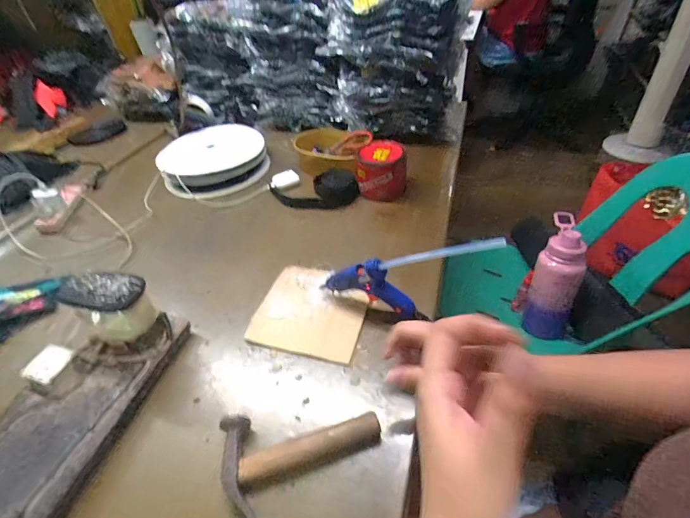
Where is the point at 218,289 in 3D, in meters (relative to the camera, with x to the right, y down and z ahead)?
(-0.276, 0.067, 0.793)

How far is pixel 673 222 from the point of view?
4.619 feet

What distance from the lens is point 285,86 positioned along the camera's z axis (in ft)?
3.310

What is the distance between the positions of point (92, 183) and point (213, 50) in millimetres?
483

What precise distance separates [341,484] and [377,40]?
2.671 ft

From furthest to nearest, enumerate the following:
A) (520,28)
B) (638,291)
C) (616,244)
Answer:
1. (520,28)
2. (616,244)
3. (638,291)

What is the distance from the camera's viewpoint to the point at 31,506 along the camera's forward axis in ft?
1.178

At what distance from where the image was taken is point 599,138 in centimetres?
180.1

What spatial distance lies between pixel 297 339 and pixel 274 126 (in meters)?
0.787

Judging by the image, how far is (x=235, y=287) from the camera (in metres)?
0.815

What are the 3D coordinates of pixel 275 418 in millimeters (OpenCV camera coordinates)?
(-84, 193, 437)

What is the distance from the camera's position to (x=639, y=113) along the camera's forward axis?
5.300 ft

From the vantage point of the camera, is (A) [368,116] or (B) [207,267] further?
(A) [368,116]

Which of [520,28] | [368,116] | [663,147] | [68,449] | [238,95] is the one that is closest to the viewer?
[68,449]

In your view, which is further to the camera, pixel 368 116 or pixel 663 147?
pixel 663 147

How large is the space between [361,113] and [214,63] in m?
0.464

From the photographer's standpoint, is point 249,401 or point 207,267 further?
point 207,267

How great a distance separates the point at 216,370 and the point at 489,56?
223.7 centimetres

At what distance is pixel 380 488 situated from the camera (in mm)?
367

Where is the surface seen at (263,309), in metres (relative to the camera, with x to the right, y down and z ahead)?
(-0.124, 0.077, 0.553)

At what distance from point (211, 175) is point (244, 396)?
0.554 metres

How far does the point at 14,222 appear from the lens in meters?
0.767

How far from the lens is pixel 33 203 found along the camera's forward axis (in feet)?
2.523
